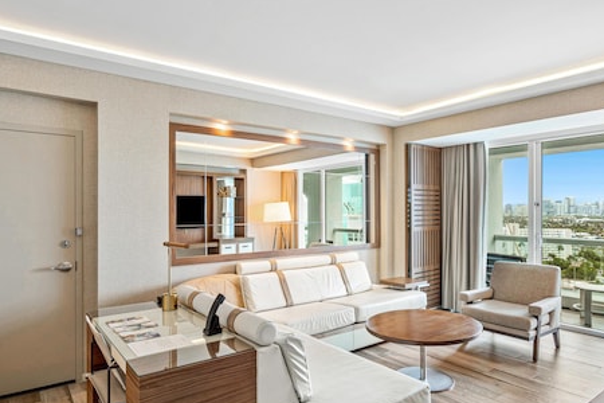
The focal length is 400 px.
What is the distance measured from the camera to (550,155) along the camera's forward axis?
4.74 m

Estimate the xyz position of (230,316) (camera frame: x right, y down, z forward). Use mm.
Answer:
(-354, 566, 1945)

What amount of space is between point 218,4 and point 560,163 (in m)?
4.23

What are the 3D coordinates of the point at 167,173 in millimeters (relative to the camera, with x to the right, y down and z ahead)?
(-1184, -238, 3500)

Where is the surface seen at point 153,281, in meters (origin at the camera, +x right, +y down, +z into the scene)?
(-1.26, 0.68, 3.37)

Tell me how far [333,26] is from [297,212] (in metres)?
2.37

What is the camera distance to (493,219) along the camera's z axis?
17.2 feet

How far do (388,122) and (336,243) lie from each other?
5.51ft

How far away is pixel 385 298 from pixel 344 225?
1314 millimetres

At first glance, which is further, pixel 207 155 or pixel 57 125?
pixel 207 155

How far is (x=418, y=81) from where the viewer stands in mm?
3868

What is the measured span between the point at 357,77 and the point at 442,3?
4.50 feet

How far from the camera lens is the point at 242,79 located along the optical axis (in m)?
3.76

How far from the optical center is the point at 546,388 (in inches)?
119

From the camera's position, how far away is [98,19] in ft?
8.51

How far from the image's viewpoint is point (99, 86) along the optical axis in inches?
125

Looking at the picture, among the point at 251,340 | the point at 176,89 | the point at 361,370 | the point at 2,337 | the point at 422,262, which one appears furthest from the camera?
the point at 422,262

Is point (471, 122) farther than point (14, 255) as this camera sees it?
Yes

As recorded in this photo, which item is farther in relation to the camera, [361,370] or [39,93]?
[39,93]

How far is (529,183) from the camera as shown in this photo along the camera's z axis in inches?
192

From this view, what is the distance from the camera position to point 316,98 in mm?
4296

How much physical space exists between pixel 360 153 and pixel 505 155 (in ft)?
6.07

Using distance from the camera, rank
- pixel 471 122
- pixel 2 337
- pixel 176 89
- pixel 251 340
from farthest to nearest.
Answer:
pixel 471 122 > pixel 176 89 > pixel 2 337 > pixel 251 340
